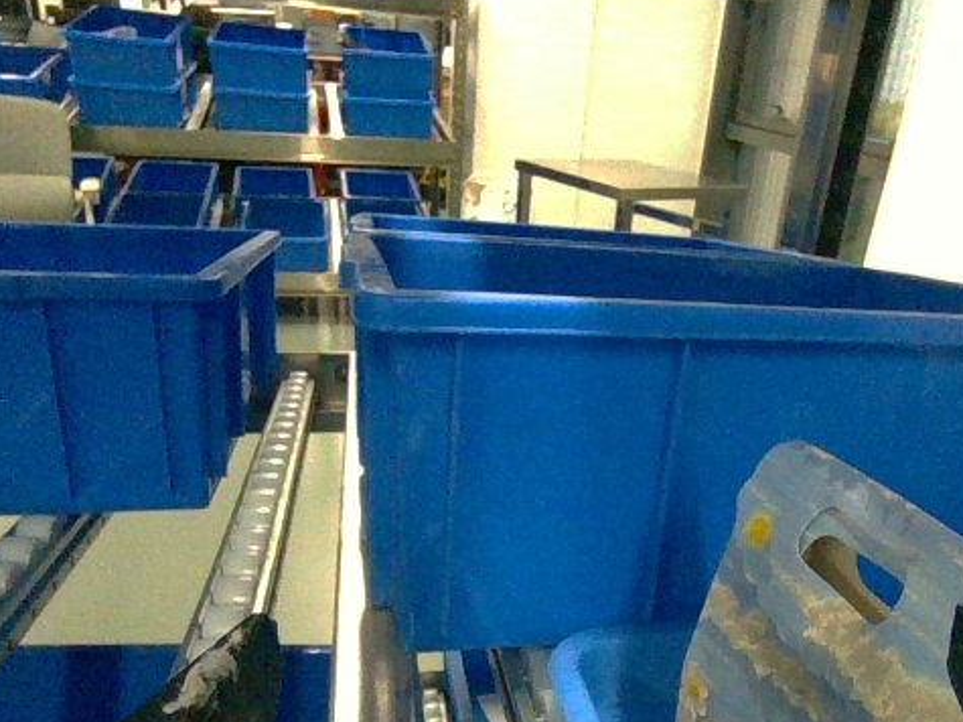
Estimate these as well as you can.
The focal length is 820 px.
**Question:** For alignment with the daisy bag at column 840, row 702, what lateral step should the arm take?
[a] right 7.5 cm
[b] left 7.5 cm
**Answer:** a

**Question:** Is moving up or moving down in the wrist cam view what aims the gripper at the daisy bag at column 840, row 702?
[a] up
[b] down
**Answer:** b

**Question:** How far forward until the jaws are level with the daisy bag at column 840, row 702?
[a] 15.1 cm
[b] 8.9 cm
**Answer:** b

